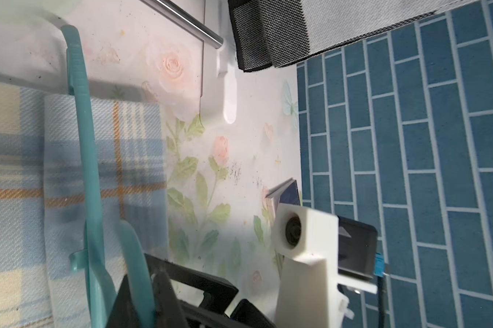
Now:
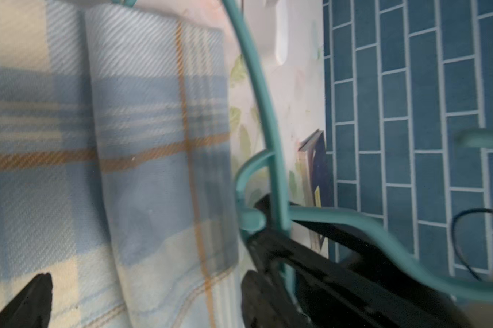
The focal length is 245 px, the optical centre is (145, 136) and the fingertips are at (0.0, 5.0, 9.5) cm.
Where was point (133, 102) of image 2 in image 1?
[71, 158]
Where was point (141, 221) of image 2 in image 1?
[70, 247]
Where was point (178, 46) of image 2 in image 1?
[115, 118]
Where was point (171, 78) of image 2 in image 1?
[108, 141]
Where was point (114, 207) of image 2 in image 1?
[48, 234]
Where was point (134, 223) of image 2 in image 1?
[63, 248]
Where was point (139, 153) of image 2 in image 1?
[74, 195]
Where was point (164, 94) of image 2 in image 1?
[100, 153]
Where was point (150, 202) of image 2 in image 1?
[82, 233]
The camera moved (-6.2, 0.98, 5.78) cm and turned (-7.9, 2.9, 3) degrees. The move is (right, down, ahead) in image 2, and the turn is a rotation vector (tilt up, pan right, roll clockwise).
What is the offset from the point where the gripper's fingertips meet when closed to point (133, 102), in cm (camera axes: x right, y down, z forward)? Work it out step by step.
Match in image 1: (71, 158)
Lens distortion: small
With the camera's turn undone = (71, 158) rotated by (7.9, -2.9, -3) degrees = (58, 128)
Shift in x = 58 - 133 = -75 px
Pixels from centre = 58 - 145 = -87 px
Depth = (focal length × move right - pixels from centre × move ahead) / shift = (245 × (-6.2) - (-87) × 5.78) / (-75) = (-1519 - (-502.86)) / (-75) = -1016.14 / (-75) = 13.5 cm
Right of the camera = (x - centre x) × depth / focal length = (133 - 145) × 13.5 / 245 = -0.7 cm
Down from the camera = (y - centre y) × depth / focal length = (102 - 136) × 13.5 / 245 = -1.9 cm
Offset = (right, down, depth) - fingertips = (-0.7, -1.9, 13.5) - (0.0, 5.0, 9.5) = (-0.7, -6.9, 4.0) cm
Between the fingers? no
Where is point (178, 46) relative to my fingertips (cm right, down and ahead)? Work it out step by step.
Match in image 1: (115, 118)
Lens distortion: small
With the camera's turn undone = (115, 118) rotated by (7.9, -2.9, -3) degrees = (100, 85)
Shift in x = 100 - 178 = -78 px
Pixels from centre = 100 - 145 = -45 px
Depth = (focal length × move right - pixels from centre × move ahead) / shift = (245 × (-6.2) - (-45) × 5.78) / (-78) = (-1519 - (-260.1)) / (-78) = -1258.9 / (-78) = 16.1 cm
Right of the camera ≈ 2.2 cm
Down from the camera ≈ -5.6 cm
Offset = (right, down, depth) - fingertips = (2.2, -5.6, 16.1) - (0.0, 5.0, 9.5) = (2.2, -10.6, 6.6) cm
Between the fingers? no
